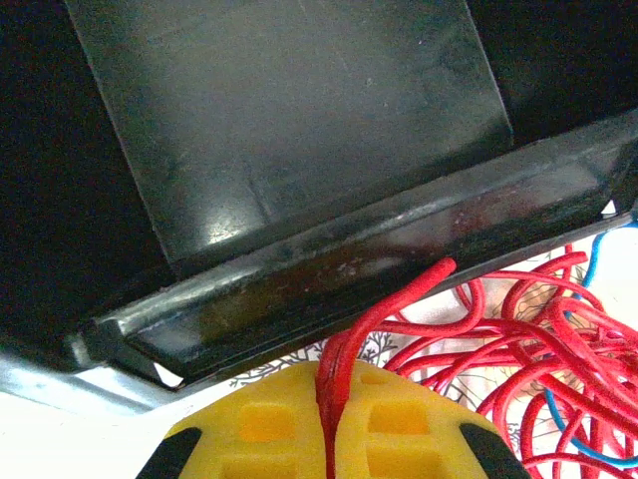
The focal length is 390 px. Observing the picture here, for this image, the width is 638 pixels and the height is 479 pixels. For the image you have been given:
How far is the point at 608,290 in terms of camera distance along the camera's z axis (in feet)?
0.352

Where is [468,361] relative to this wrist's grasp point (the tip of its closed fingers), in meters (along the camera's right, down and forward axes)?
(0.036, -0.003, 0.006)

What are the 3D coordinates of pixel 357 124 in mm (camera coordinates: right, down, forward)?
(9, -30, 101)

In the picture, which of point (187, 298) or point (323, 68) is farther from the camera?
point (323, 68)

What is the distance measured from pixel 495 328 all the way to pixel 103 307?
9.0 cm

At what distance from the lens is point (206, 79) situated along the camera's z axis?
0.327 feet

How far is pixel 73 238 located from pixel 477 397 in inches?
4.07

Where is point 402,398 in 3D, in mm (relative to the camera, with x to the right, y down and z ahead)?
(15, 30, 72)

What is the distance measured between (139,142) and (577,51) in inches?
3.99

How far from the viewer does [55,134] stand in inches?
2.98

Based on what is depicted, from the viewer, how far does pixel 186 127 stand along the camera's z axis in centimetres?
10.0

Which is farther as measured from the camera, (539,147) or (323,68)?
(323,68)

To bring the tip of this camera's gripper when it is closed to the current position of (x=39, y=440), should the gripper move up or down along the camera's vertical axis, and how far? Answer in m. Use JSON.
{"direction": "down", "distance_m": 0.019}

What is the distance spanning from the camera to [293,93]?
101 millimetres

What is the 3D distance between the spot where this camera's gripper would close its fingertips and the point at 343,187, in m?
0.049

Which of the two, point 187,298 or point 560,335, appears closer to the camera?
point 187,298

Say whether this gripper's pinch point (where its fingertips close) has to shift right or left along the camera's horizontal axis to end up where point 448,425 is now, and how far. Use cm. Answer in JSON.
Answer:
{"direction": "right", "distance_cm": 1.9}

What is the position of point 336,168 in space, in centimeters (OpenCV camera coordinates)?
(0.4, -1.9, 10.1)

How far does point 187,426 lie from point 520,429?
3.44 inches

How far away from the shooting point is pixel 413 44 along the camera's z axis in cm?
10.1

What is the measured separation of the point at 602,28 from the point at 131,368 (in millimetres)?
101

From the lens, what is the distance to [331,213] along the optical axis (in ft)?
0.332

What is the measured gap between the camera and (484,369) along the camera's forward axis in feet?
0.343

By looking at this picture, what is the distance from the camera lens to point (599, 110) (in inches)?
2.97

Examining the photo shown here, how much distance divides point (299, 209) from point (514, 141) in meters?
0.060
